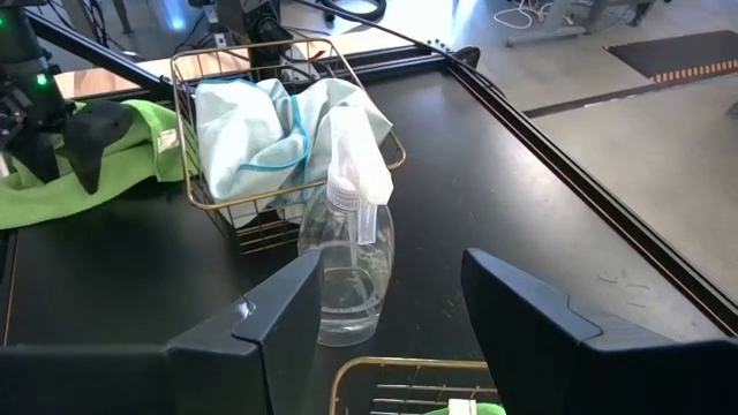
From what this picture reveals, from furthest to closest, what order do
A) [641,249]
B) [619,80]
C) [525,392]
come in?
[619,80] > [641,249] > [525,392]

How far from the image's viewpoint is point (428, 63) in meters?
0.755

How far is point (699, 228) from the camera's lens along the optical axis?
171.7 cm

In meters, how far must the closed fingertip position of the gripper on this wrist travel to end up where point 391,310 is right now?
0.324

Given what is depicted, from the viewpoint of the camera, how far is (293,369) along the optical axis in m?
0.074

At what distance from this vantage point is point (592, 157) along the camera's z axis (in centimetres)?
200.3

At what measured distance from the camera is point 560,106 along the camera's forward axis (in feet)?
7.559

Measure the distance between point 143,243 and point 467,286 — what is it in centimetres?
45.2

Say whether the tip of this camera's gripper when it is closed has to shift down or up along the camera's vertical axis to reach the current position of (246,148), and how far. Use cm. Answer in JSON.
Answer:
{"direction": "up", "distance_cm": 8.1}

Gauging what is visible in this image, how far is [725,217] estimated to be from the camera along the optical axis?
1.779 m

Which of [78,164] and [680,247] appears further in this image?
[680,247]

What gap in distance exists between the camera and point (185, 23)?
242.4cm

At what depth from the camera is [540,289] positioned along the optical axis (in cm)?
7.9

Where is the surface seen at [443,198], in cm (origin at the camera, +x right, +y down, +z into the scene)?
(10.8, -1.0, 53.5)

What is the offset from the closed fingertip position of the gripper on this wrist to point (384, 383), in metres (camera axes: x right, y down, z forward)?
(0.006, 0.154, 0.255)

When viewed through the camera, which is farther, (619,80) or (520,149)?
(619,80)

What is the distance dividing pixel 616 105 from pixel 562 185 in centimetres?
227.8

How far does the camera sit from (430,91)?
71.4cm

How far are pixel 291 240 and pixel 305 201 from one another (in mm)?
64

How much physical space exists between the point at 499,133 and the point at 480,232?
0.230 metres

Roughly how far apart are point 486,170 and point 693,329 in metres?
0.318

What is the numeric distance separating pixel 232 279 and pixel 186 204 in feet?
0.447

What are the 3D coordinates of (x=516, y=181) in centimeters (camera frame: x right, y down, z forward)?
(22.6, -3.7, 57.1)

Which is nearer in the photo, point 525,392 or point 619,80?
point 525,392

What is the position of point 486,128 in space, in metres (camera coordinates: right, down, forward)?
(0.206, -0.134, 0.650)

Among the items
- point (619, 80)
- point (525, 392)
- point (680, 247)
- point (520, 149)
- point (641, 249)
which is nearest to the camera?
point (525, 392)

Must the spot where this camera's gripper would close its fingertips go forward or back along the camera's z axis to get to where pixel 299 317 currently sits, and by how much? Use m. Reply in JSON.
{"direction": "back", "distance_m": 0.033}
